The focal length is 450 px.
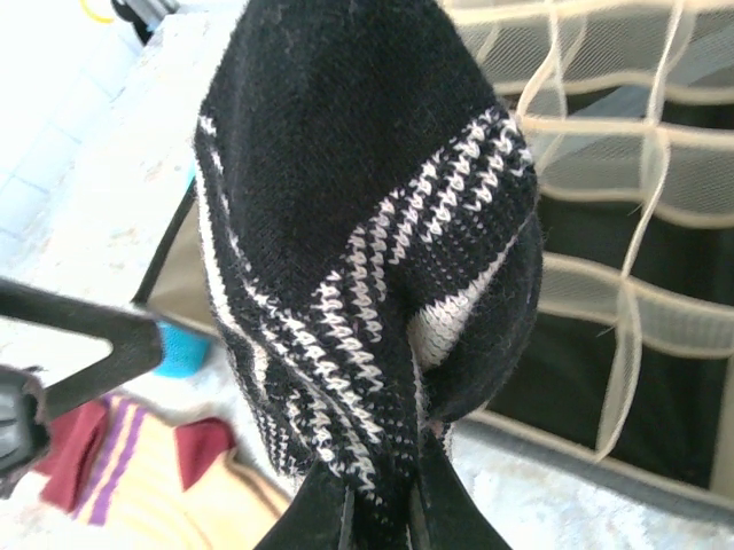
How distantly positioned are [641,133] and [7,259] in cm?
67.6

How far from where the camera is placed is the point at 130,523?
0.33 meters

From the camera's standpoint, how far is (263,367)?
75 mm

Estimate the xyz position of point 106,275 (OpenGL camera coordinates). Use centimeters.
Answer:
(-27.4, 0.0, -46.0)

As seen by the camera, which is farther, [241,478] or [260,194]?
[241,478]

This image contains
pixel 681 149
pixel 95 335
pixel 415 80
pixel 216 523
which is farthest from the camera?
pixel 216 523

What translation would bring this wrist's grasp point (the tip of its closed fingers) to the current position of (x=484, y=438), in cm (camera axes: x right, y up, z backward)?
(6.2, -5.7, -15.8)

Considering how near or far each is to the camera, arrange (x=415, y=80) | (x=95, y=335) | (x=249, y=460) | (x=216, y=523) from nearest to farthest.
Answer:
1. (x=415, y=80)
2. (x=95, y=335)
3. (x=216, y=523)
4. (x=249, y=460)

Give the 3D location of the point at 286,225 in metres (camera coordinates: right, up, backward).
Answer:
(-0.012, 0.007, -0.063)

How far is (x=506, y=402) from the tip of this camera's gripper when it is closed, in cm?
18.0

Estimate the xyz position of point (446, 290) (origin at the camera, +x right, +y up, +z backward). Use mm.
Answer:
(11, -2, -68)

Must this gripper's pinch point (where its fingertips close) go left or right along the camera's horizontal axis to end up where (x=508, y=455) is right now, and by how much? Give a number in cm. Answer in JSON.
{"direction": "right", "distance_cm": 7.6}

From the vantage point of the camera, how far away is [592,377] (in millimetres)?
241

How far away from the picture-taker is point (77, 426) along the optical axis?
1.175 ft

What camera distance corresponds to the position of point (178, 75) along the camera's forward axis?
56.3 cm

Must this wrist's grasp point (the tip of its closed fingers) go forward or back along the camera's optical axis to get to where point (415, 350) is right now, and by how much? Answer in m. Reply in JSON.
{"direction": "back", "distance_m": 0.022}

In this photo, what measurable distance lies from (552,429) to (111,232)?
1.547 ft

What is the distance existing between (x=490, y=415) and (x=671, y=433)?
0.290 ft

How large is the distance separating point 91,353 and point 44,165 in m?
0.61

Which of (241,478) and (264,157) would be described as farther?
(241,478)

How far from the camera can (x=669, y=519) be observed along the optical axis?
0.709 feet

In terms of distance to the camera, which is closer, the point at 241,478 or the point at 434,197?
the point at 434,197

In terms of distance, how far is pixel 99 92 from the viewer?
0.64 m

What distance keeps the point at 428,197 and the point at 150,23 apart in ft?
2.59

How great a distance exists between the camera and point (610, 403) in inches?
9.17

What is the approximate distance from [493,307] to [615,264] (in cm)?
22.1

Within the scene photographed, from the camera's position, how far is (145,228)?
1.523ft
